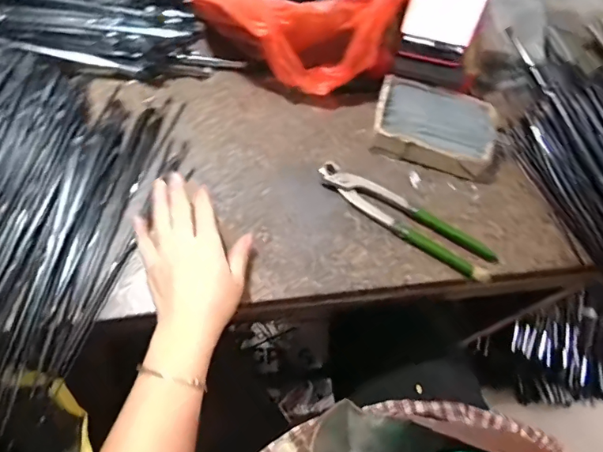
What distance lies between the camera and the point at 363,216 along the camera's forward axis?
504 millimetres

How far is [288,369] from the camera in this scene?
47.02 inches

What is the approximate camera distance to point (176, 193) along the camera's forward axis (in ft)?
1.423

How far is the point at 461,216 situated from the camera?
528 mm

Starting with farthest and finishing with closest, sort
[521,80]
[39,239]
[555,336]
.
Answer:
[555,336] > [521,80] > [39,239]

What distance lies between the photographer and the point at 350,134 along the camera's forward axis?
54.8 centimetres

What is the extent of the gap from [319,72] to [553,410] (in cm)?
106.5

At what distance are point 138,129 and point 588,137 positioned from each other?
49.4 cm

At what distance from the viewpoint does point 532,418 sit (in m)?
1.145

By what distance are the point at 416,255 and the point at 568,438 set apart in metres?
0.934

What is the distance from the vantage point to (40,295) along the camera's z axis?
0.426 meters

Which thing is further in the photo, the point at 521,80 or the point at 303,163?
the point at 521,80

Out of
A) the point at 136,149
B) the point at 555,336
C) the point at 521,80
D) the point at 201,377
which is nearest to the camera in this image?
the point at 201,377

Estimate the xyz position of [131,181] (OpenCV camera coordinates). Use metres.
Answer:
(-0.180, -0.047, 0.492)

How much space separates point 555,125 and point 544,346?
67.8cm

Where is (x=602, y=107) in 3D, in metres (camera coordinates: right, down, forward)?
(0.333, -0.131, 0.537)

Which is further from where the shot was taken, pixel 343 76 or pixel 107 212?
pixel 343 76

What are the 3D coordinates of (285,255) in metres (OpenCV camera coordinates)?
(-0.016, 0.030, 0.476)

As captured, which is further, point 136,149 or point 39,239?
point 136,149

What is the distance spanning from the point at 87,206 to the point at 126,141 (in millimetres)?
86

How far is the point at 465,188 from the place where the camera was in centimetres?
53.9

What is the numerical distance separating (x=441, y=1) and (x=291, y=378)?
3.079 ft

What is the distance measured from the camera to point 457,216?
527 mm
